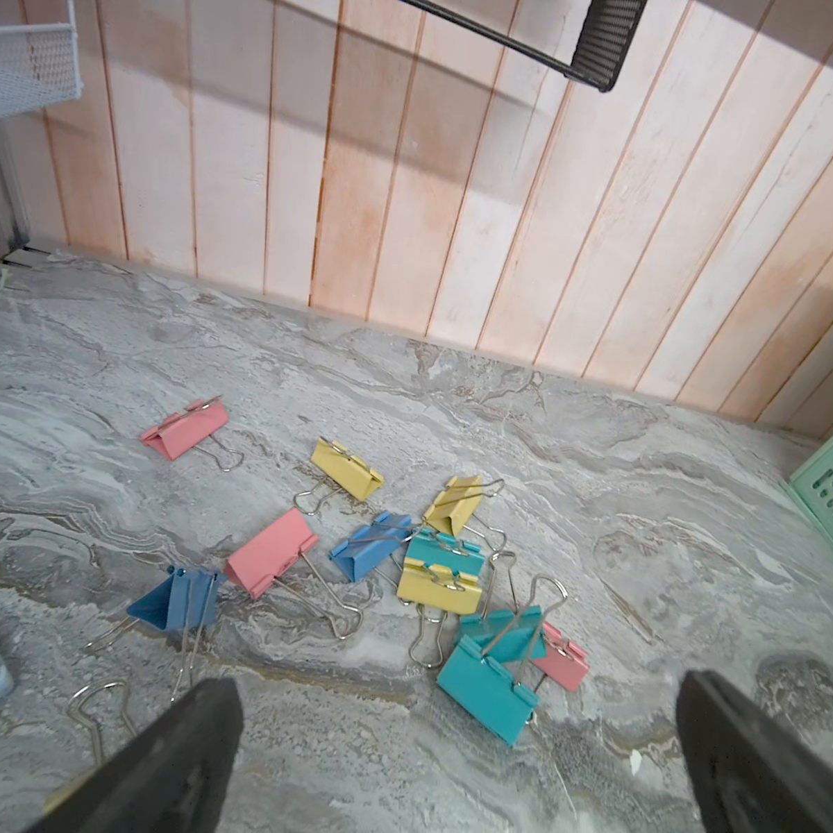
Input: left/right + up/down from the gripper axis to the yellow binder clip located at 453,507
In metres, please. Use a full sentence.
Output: The alignment correction needed for the yellow binder clip located at 453,507 in the tool frame is 0.003 metres left and 0.110 metres down.
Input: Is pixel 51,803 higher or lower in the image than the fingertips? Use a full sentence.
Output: Pixel 51,803 is lower in the image.
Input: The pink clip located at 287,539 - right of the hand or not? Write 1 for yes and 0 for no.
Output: 0
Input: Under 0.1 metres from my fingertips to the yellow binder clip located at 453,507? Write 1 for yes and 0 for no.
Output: 0
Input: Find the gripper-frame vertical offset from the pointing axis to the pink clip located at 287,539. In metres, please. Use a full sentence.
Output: The up/down move of the end effector in its own frame that lines it up with the pink clip located at 287,539 is 0.096 metres down.
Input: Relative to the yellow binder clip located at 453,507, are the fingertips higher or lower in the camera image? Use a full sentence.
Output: The fingertips are lower in the camera image.
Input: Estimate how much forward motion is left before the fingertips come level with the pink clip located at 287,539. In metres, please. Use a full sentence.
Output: The along-axis distance from the fingertips to the pink clip located at 287,539 works out to 0.159 metres.
